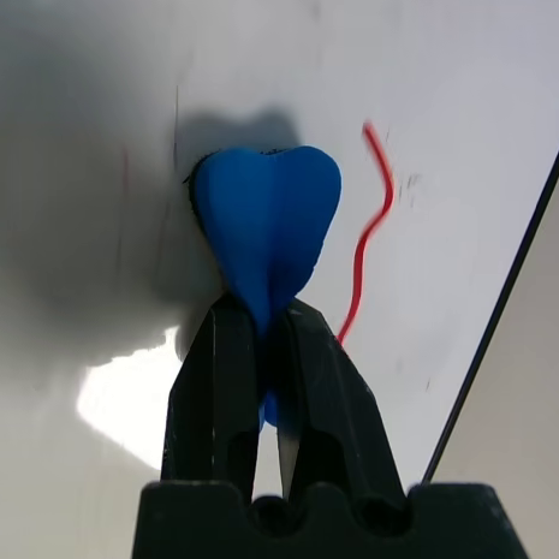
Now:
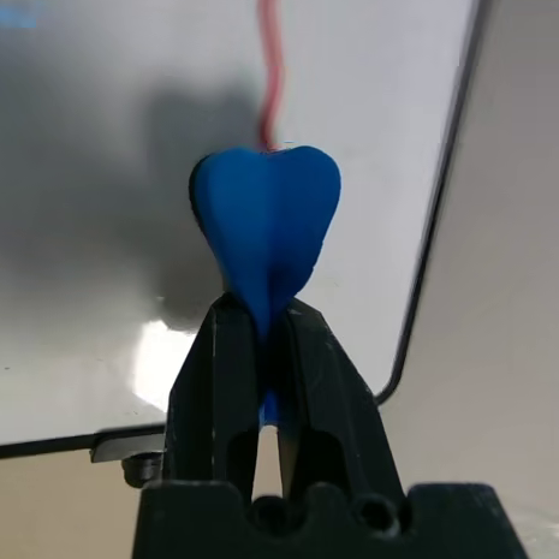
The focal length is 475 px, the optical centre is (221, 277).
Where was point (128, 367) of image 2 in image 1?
hidden
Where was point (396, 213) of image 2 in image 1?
[428, 405]
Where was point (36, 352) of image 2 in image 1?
[103, 524]
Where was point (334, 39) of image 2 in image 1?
[409, 269]
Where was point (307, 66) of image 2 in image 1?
[382, 290]
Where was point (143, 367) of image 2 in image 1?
hidden
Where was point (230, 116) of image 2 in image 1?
hidden
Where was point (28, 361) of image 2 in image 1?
[94, 531]
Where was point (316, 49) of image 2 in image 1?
[393, 277]
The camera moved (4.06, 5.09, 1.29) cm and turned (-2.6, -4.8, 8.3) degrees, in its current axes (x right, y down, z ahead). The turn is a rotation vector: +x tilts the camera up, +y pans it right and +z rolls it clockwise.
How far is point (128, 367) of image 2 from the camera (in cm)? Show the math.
Match in image 1: hidden, so can't triangulate
Depth ≈ 14.8 cm
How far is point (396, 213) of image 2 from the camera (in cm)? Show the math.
Match in image 1: (428, 405)
Lens distortion: small
Without the rotation = (428, 405) rotated by (2.6, 4.8, -8.3) degrees = (490, 352)
Disparity in y = 352 - 213 = 139 px
Pixels from centre = 352 - 277 = 75 px
Depth = (focal length × move down - pixels from centre × move ahead) / disparity = (475 × 5.09 - 75 × 1.29) / 139 = (2417.75 - 96.75) / 139 = 2321 / 139 = 16.7 cm
